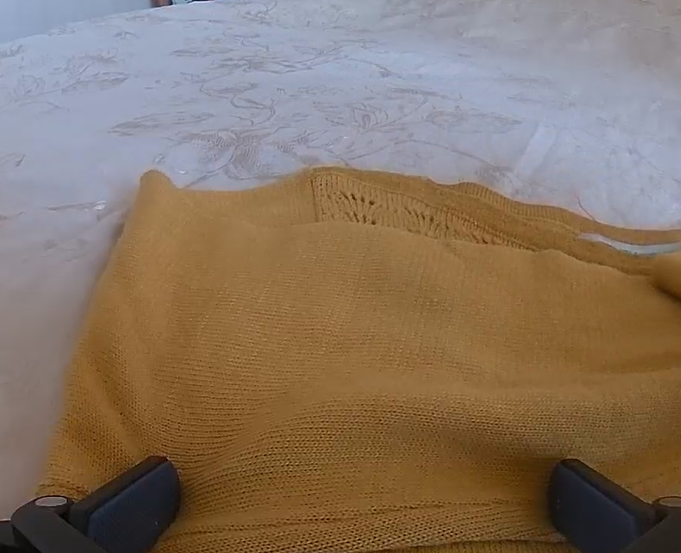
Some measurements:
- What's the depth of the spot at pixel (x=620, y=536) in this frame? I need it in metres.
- About 0.09m
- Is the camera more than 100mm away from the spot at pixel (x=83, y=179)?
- Yes
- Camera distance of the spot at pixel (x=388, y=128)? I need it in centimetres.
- About 30cm
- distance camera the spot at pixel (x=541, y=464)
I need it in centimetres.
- About 12cm
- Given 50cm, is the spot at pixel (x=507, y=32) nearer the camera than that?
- No
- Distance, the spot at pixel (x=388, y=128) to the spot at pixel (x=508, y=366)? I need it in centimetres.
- About 19cm
